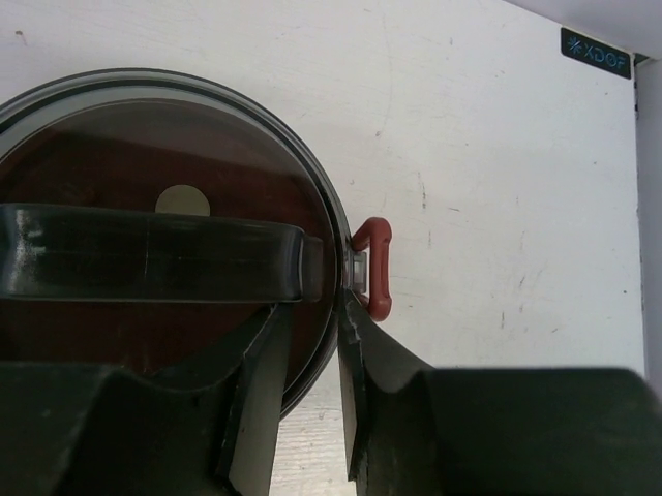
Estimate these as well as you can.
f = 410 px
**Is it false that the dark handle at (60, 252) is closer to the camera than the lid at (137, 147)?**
no

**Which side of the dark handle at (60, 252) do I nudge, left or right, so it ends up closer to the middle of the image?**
left

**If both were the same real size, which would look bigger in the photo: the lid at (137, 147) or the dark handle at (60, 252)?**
the dark handle

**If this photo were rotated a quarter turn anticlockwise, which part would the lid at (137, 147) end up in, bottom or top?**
bottom

